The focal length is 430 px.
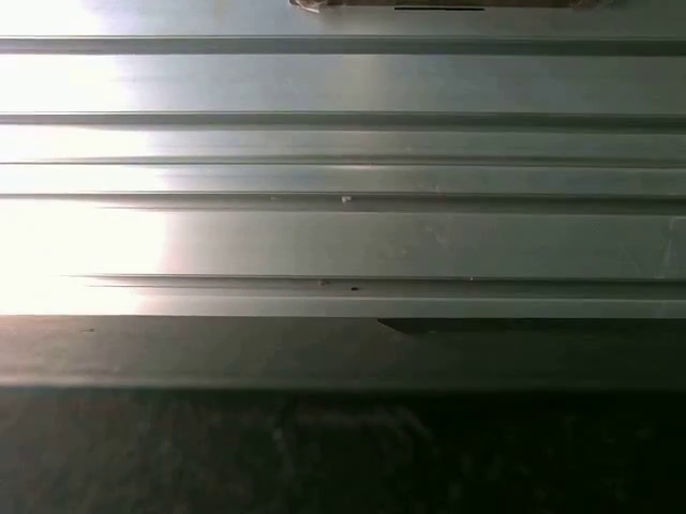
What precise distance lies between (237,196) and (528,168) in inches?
5.53

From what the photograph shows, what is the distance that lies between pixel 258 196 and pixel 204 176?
29 millimetres

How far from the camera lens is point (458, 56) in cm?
20.8

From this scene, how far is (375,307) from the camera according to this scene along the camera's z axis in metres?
0.215

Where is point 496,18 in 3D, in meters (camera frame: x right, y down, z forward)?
(0.076, -0.120, 0.209)

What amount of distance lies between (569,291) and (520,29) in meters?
0.132

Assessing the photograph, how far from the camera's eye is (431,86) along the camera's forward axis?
0.680 feet

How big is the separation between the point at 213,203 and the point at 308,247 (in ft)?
0.165

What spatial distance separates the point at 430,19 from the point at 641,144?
0.119 m

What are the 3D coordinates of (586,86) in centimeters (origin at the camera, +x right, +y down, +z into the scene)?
(11.9, -8.6, 20.6)

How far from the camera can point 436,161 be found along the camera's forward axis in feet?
0.671

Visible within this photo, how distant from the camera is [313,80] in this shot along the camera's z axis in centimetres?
20.8

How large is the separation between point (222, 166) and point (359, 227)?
0.073 metres

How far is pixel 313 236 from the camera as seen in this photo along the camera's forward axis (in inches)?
8.03

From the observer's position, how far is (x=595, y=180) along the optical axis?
0.664 ft

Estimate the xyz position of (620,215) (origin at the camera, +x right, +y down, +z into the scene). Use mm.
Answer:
(132, -22, 202)

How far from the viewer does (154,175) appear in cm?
20.6

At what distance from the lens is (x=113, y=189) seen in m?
0.206
